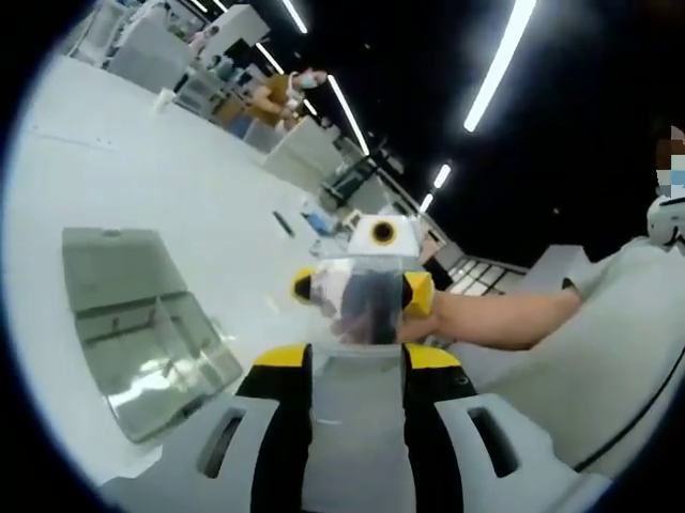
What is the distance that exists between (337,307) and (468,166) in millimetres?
4402

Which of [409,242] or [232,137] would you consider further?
[232,137]

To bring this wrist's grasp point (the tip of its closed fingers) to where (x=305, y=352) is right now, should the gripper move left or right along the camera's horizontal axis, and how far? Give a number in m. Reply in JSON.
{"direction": "left", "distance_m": 0.018}

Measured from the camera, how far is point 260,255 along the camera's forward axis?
0.506 m

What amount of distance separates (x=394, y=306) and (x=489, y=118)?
3402 mm

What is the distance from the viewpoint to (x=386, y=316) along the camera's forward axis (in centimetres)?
10.6

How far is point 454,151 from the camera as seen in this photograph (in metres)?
3.601

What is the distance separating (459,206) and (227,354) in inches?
222.34

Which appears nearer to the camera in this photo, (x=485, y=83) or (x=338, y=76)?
(x=485, y=83)

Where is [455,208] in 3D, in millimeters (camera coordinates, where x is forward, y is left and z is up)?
(5289, -2617, 1006)

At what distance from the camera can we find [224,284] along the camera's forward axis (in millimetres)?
339

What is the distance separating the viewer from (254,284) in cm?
40.9

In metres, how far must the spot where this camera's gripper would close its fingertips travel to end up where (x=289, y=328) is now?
0.317

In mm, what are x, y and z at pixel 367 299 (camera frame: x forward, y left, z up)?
(108, -8, -25)

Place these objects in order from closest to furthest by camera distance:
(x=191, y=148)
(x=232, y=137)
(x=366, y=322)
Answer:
1. (x=366, y=322)
2. (x=191, y=148)
3. (x=232, y=137)

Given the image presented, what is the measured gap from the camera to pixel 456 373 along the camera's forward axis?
7.2cm

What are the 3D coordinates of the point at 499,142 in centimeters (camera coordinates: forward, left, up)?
(252.0, -213.0, 153.3)

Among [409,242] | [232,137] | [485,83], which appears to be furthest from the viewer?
[485,83]

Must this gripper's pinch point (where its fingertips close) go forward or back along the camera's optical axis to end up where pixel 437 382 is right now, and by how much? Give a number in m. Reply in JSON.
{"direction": "back", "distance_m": 0.055}

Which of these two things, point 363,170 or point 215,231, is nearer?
point 215,231

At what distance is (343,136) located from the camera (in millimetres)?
5134

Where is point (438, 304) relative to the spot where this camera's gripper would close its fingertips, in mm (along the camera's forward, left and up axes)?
(147, -113, -20)

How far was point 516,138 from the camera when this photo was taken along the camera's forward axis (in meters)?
2.167

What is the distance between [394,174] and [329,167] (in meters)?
4.534

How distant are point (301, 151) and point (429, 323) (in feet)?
3.989

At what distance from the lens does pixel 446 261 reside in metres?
6.329

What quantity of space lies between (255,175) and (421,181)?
5.342 m
